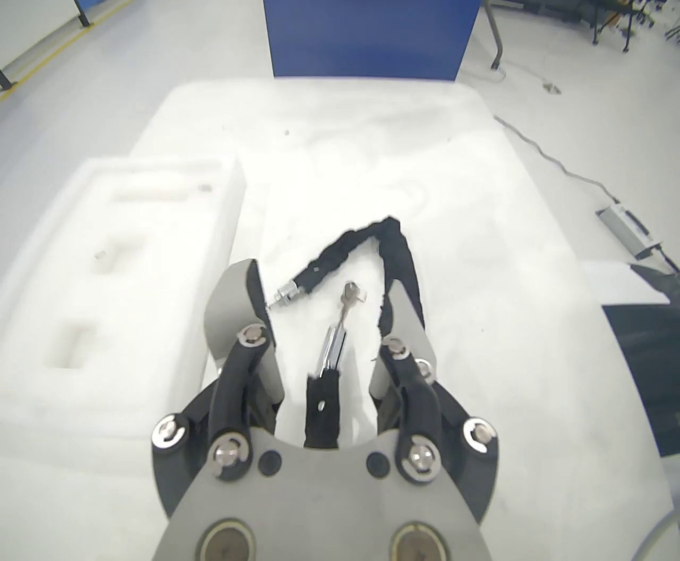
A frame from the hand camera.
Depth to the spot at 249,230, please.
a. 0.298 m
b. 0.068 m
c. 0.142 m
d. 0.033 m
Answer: a
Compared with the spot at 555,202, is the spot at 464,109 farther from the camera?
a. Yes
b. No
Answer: b
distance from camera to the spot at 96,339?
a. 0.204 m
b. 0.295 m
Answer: a
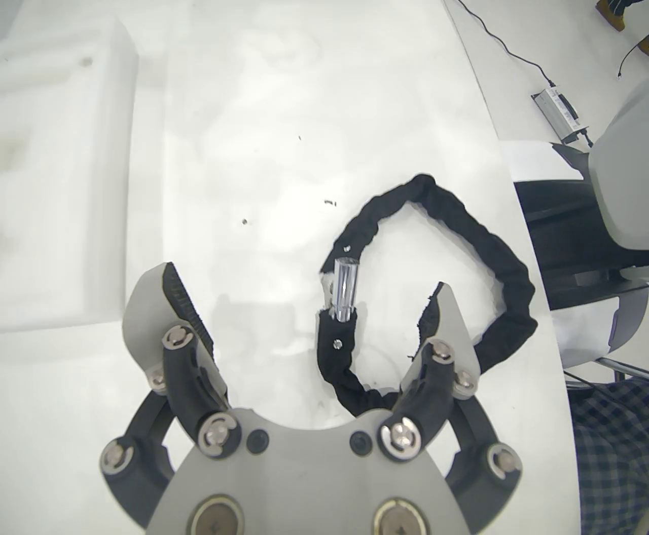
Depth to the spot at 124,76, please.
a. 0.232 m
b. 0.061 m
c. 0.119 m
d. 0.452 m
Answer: a
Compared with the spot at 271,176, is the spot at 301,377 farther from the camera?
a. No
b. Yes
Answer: a
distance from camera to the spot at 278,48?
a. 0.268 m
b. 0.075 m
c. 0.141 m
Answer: a
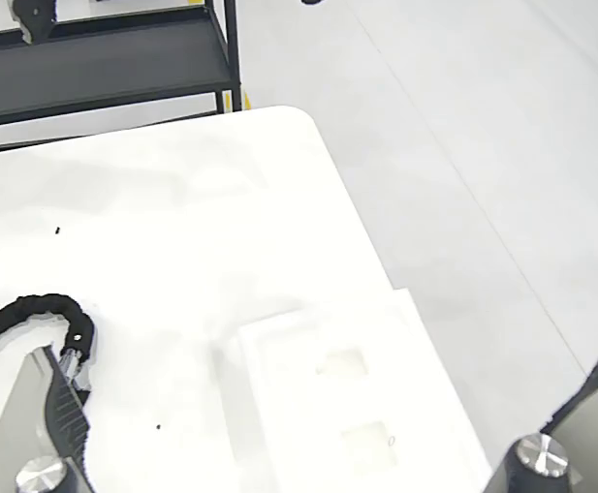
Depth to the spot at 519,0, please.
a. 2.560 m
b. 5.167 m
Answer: a
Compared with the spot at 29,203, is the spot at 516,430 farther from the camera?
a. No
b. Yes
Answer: b
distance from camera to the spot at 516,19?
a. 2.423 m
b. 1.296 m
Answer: a
